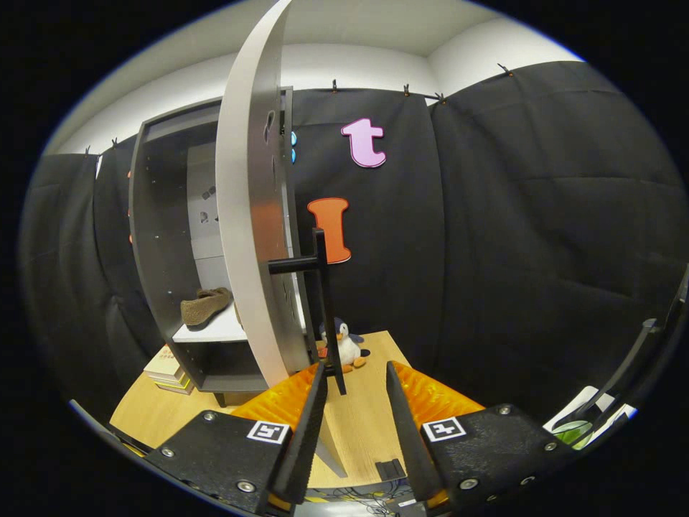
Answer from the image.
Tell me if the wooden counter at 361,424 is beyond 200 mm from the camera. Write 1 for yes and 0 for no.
1
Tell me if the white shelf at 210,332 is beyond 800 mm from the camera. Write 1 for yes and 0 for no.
0
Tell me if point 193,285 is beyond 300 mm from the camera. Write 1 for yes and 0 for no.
1
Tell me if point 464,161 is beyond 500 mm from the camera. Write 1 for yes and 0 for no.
1
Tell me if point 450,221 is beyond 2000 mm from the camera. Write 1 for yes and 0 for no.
0
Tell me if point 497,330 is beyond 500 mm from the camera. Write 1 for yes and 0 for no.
1
